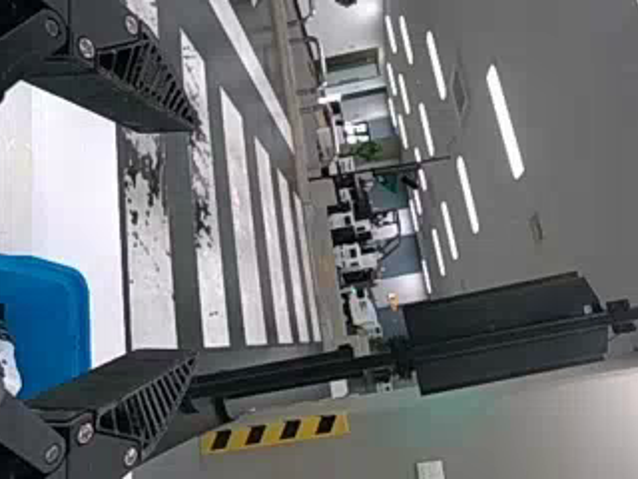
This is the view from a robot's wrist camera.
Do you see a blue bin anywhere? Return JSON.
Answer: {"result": true}
